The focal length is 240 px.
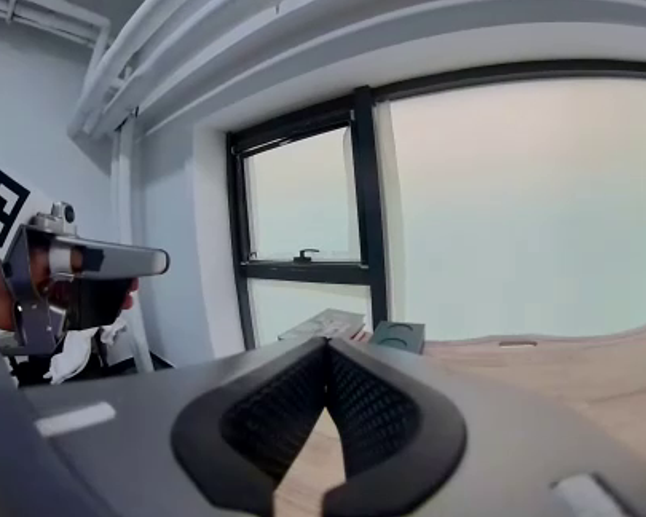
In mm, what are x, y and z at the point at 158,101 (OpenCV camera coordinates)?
(-1066, -961, 1161)

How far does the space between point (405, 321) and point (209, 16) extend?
1580 millimetres

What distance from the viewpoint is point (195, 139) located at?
1.161 m

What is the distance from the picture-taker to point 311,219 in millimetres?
1285

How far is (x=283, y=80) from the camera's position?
2.769 ft

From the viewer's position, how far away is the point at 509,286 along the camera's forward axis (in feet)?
2.976

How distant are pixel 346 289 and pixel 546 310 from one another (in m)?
0.948

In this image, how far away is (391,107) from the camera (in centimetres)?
98.1

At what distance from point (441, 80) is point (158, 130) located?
1772 mm

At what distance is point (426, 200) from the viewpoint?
100.6 cm

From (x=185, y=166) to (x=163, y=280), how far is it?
31.83 inches

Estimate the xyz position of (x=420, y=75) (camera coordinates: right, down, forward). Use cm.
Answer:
(43.3, -79.3, 83.0)

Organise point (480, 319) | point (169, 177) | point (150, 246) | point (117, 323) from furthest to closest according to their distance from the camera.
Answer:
point (150, 246) > point (169, 177) > point (117, 323) > point (480, 319)

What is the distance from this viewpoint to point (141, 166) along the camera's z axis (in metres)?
1.519

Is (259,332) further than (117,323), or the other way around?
(259,332)

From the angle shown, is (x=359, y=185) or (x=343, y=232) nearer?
(x=359, y=185)

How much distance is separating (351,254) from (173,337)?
1.438 m

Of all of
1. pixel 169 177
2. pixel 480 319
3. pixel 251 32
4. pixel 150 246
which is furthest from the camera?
pixel 150 246

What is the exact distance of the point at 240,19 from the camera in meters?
0.607

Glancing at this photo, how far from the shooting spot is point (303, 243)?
134.1 cm

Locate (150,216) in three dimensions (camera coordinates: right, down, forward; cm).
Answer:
(-123.8, -26.8, 150.4)

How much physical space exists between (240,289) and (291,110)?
3.697ft

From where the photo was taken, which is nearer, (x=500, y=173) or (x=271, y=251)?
(x=500, y=173)
